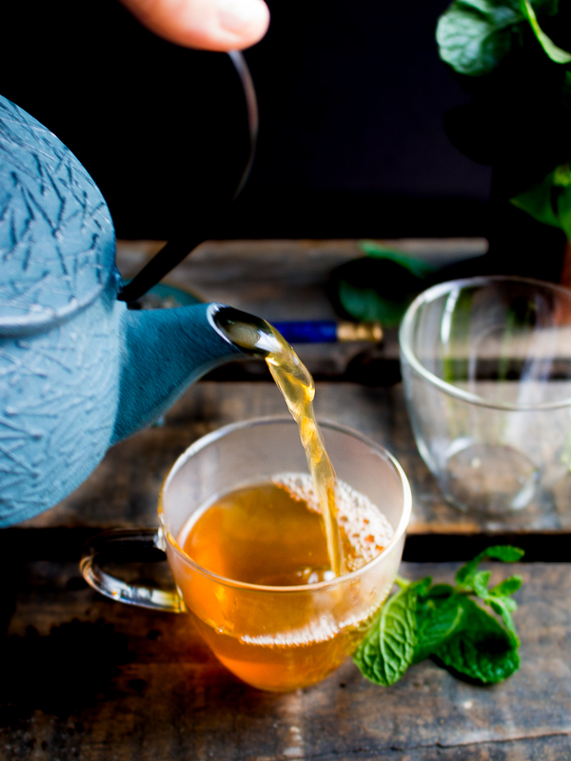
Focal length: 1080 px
**I'm about to grab the glass cup at column 246, row 609. How wide is it? No need to be exact. Reply in plain English.**
The true width of the glass cup at column 246, row 609 is 4 inches.

**The teapot spout less wide than 0.6 inches?**
no

**Can you tell how far the mint sprig at column 446, row 627 is from the camera? No need to be exact. Reply in plain English.**
Seen from the camera, the mint sprig at column 446, row 627 lies at a depth of 16 inches.

**Tell me if the mint sprig at column 446, row 627 is wider than 0.91 inches.**
yes

**How long does the teapot spout measure from end to end? No need to be exact. Reply in plain English.**
The overall length of the teapot spout works out to 2 inches.

**How far apart are the glass cup at column 246, row 609 and the teapot handle at column 191, row 243 in real space, point to point? No need to be exact. Reply in plain English.**
Straight-line distance, the glass cup at column 246, row 609 to the teapot handle at column 191, row 243: 5 inches.

